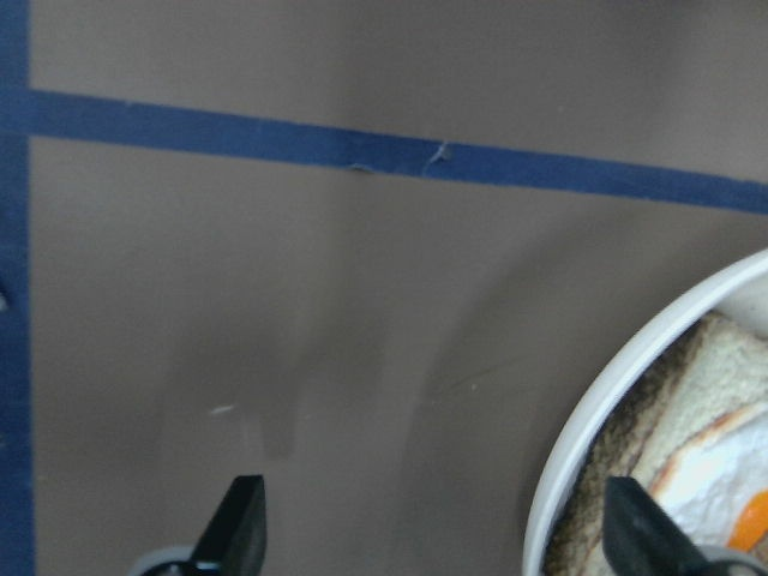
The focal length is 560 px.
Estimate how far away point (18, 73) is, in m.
0.118
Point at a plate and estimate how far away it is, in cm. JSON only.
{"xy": [745, 300], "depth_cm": 18.5}
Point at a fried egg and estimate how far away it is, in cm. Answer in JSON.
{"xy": [711, 486], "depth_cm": 17.6}
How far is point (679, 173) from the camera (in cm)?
16.9
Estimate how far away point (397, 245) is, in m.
0.153
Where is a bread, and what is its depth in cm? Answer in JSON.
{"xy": [711, 375], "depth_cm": 17.0}
